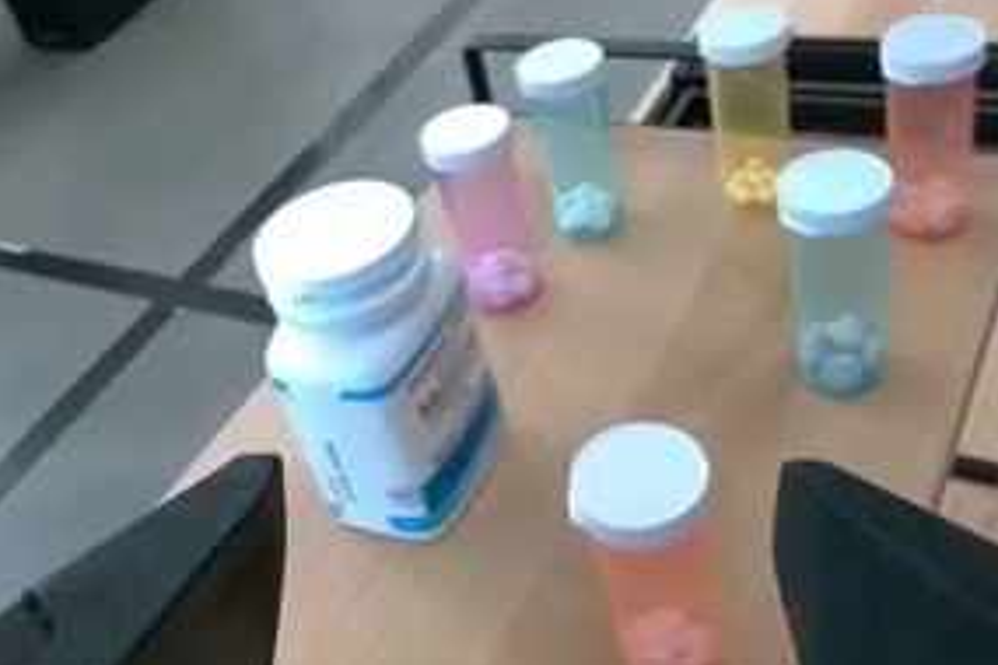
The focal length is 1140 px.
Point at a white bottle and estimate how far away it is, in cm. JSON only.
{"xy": [383, 383], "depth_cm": 25.9}
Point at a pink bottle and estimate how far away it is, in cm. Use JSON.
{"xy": [467, 134], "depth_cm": 32.7}
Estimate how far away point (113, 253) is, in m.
2.341
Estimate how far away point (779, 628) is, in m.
0.249
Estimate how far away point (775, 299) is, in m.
0.329
